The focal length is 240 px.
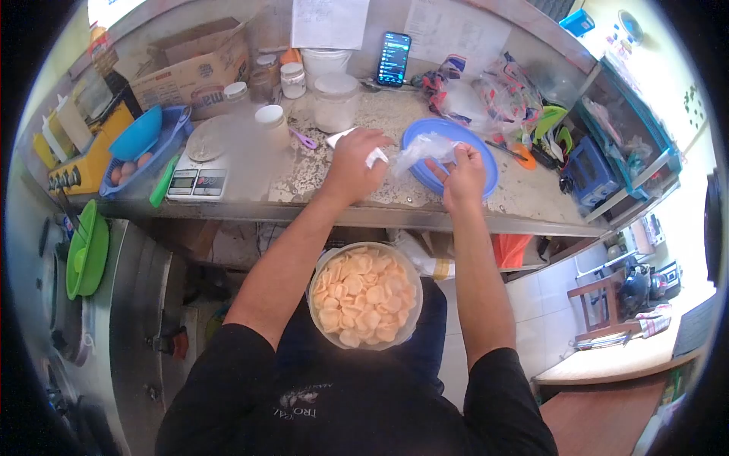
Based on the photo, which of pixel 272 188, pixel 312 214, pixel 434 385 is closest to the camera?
pixel 312 214

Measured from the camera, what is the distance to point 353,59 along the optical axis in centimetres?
54.4

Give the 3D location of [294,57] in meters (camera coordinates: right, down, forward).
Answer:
(-0.174, -0.417, 0.449)

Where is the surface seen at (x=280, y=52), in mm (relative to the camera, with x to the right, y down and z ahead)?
(-228, -471, 477)

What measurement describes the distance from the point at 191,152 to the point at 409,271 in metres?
0.550

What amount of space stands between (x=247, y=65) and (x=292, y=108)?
0.215 metres

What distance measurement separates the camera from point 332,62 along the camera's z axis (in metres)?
0.449

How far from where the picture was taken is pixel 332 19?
35.8cm

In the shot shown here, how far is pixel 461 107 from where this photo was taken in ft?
1.770

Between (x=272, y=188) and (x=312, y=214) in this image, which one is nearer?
(x=312, y=214)

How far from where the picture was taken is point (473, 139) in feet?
1.663

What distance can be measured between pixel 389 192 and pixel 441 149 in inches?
4.91

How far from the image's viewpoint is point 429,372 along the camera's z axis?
1.611ft

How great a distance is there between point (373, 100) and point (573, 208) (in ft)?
2.226

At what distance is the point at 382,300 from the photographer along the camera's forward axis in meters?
0.490

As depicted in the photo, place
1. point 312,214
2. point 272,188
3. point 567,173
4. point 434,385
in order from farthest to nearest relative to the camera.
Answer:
point 567,173 → point 434,385 → point 272,188 → point 312,214

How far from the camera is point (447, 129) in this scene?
508 millimetres

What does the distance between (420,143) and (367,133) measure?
91 mm

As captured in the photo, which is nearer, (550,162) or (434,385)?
(434,385)

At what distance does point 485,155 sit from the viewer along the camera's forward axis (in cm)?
49.2

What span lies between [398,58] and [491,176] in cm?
39.4

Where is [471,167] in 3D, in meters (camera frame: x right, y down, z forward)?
(0.167, -0.093, 0.334)

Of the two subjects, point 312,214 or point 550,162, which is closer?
point 312,214
